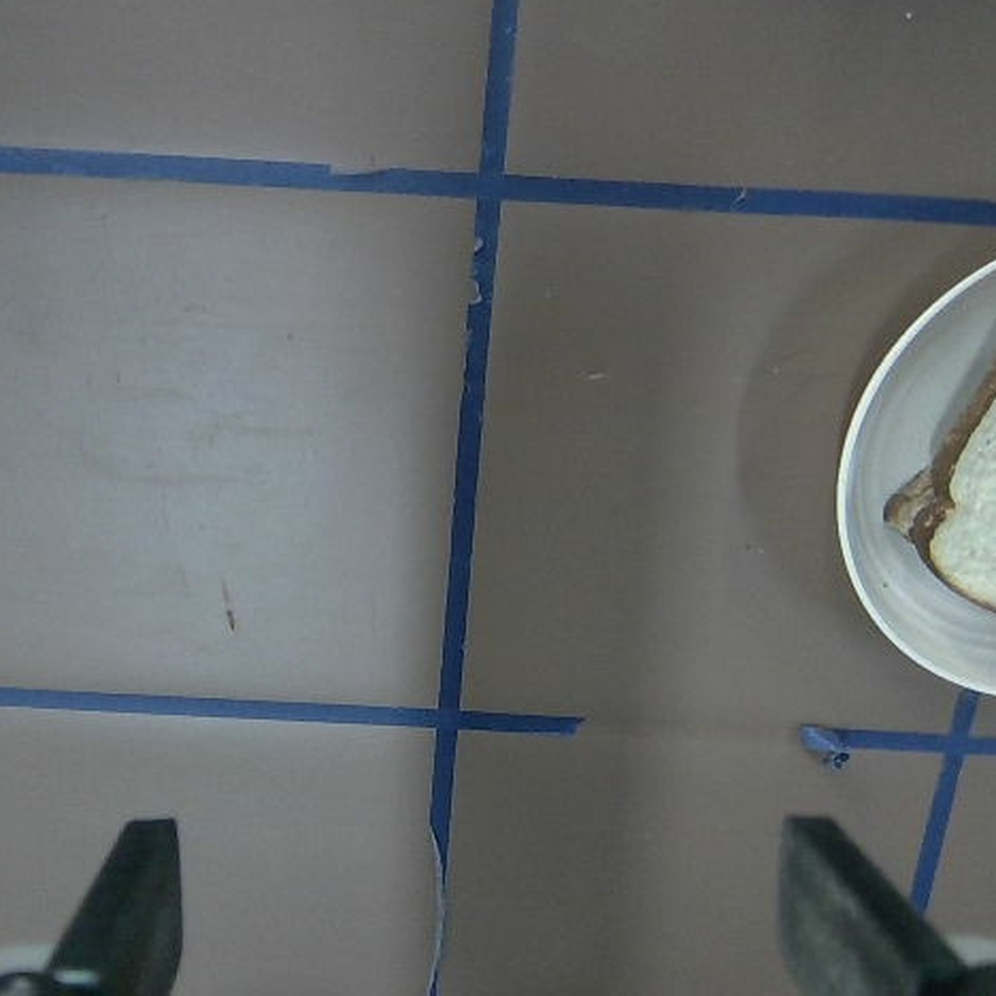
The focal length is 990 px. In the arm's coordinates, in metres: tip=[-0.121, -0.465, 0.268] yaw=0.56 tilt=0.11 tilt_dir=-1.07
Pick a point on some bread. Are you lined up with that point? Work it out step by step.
Bread: at (982, 511)
Going straight down, the gripper lands at: (431, 479)
Offset right in the image ≈ 0.220 m
Offset up in the image ≈ -0.011 m
Image right, in the arm's axes = (cos(yaw), sin(yaw)) = (cos(0.56), sin(0.56)) = (0.847, 0.531)
Image up, in the arm's axes = (-sin(yaw), cos(yaw)) = (-0.531, 0.847)
Move = offset right * image right + offset up * image up = 0.220 * (0.847, 0.531) + (-0.011) * (-0.531, 0.847) = (0.192, 0.108) m
Target = tip + move = (-0.121, -0.465) + (0.192, 0.108) = (0.071, -0.357) m
Length of the move = sqrt(0.192^2 + 0.108^2) = 0.220 m
Lined up (within 0.02 m)? 0.220 >= 0.02, so no
